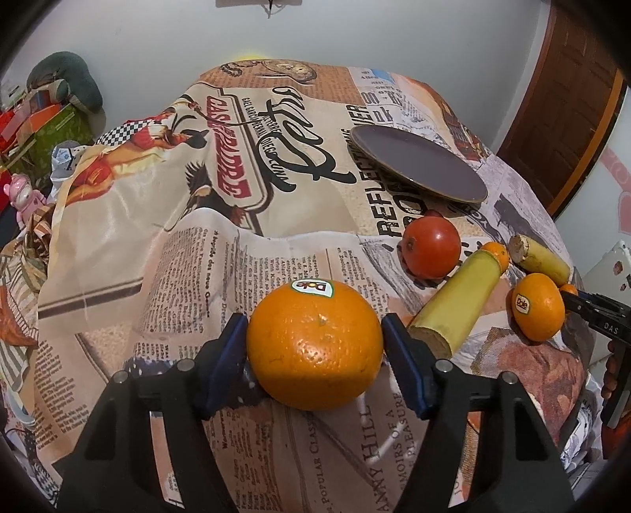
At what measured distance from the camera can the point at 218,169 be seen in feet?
0.665

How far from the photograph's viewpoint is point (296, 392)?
3.48 inches

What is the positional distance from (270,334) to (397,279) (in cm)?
11.3

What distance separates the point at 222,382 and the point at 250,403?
0.046 meters

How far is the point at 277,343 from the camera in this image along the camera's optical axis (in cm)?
9.0

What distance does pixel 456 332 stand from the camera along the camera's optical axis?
120 mm

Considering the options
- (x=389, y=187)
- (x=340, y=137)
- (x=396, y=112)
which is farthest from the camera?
(x=396, y=112)

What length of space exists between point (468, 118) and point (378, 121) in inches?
68.63

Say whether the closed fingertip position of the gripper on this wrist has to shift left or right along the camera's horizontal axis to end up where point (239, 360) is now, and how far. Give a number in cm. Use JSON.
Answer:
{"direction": "left", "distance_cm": 3.2}

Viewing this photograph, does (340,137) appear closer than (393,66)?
Yes

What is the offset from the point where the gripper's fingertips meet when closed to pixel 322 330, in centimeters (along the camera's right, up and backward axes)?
(0.3, 0.5, 3.8)

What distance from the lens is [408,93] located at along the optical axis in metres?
0.442

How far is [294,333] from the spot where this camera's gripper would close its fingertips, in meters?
0.040

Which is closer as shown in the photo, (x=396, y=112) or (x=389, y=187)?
(x=389, y=187)

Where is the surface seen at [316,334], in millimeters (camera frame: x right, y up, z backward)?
(0, -31, -91)

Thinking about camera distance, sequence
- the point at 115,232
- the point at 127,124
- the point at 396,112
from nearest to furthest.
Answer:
1. the point at 115,232
2. the point at 396,112
3. the point at 127,124

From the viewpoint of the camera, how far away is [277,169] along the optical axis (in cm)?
23.1

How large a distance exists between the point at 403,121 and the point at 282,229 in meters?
0.347

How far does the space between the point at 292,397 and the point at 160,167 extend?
22.3cm

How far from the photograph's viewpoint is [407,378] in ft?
0.238

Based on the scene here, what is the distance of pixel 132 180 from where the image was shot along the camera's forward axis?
169mm

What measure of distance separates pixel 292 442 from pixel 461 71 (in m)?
1.946

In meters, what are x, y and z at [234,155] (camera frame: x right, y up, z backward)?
(-0.093, 0.113, -0.250)

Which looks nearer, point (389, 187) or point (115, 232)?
point (115, 232)

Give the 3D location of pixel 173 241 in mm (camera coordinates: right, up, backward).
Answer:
(-108, 10, -160)

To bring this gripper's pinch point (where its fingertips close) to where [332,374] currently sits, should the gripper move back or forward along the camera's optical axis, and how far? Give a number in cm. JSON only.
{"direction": "back", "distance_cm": 4.5}

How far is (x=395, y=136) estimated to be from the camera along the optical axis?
1.057 feet
